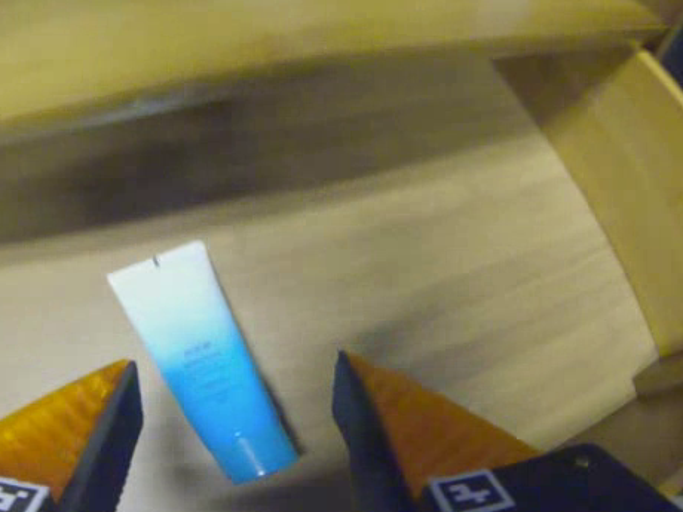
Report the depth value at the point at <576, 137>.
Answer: Maybe 10.9 inches.
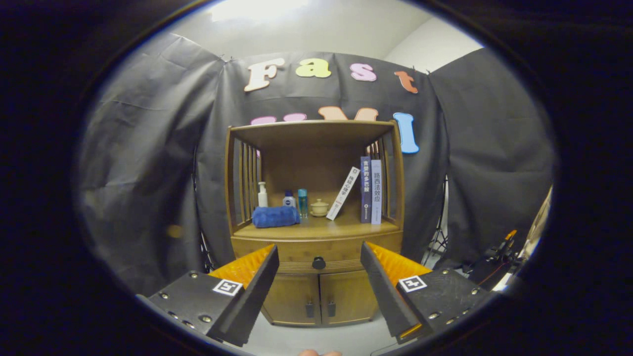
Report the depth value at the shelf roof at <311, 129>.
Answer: Maybe 21.1 inches.
